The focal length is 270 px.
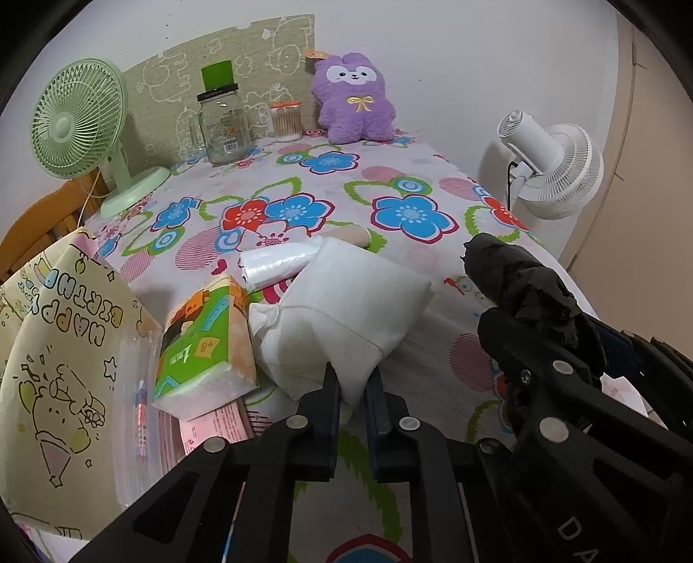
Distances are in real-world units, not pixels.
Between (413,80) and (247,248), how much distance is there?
1.788ft

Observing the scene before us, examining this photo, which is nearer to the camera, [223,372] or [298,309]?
[223,372]

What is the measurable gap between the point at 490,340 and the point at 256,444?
0.302ft

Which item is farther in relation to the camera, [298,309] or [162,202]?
[162,202]

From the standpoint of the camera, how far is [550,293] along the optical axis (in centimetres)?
7.4

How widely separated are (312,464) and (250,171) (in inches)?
14.98

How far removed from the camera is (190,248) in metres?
0.220

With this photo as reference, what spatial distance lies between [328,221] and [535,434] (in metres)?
0.221

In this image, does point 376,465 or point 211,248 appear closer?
point 376,465

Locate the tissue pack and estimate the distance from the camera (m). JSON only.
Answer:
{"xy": [204, 342], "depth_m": 0.106}

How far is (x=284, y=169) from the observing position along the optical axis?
12.76 inches

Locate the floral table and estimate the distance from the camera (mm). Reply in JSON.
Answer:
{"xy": [412, 173], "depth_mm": 300}

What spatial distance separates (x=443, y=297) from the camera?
0.170 m

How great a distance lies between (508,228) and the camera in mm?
223

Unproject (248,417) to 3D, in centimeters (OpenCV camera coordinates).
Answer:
(-5.2, 6.0, 12.3)

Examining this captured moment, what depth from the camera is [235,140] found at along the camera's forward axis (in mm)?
348

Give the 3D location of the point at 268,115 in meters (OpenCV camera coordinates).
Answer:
(-0.168, -0.391, 0.438)

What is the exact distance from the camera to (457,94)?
1.486 ft

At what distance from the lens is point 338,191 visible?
0.269m
